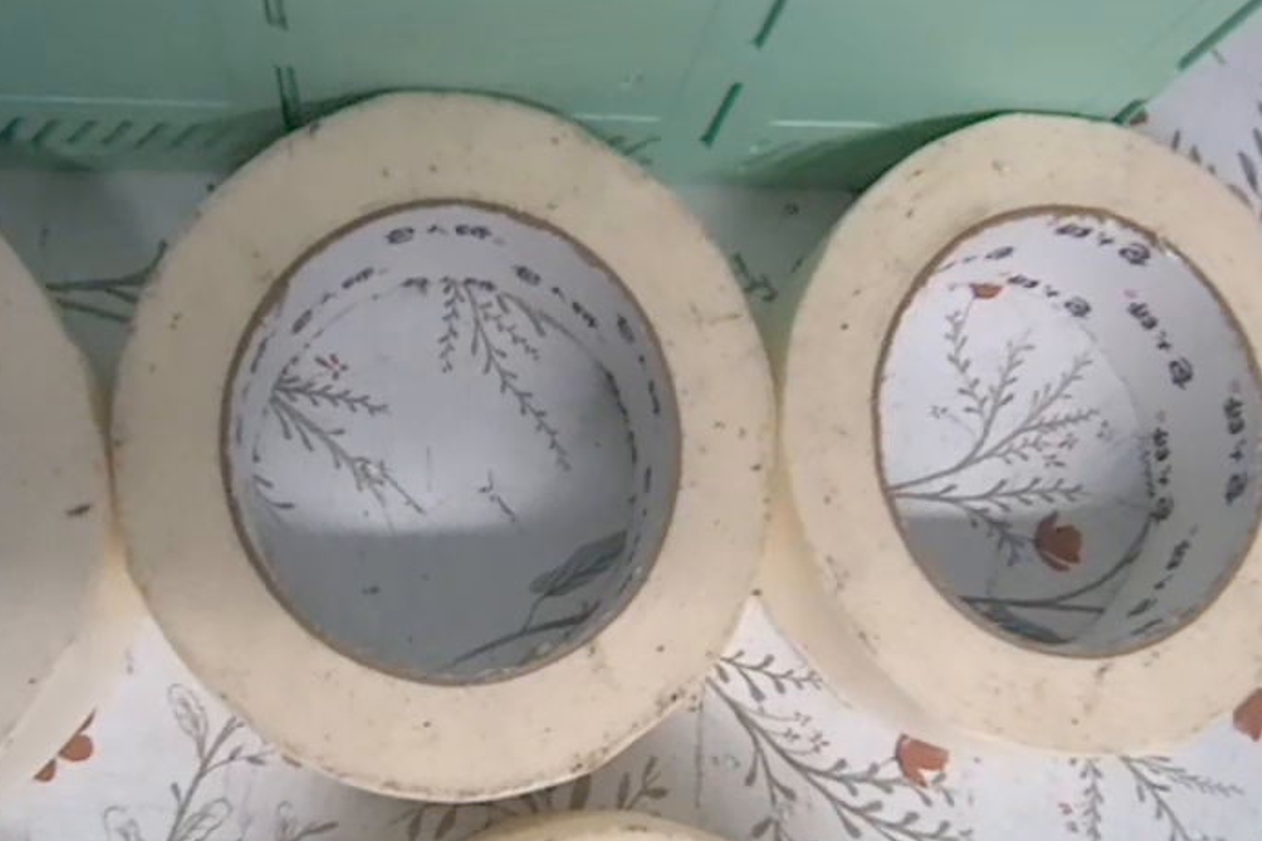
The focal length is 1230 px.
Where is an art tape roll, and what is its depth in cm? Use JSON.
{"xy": [446, 371], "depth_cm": 25.0}
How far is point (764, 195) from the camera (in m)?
0.264
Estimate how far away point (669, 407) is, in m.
0.222
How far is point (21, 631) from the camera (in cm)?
20.0
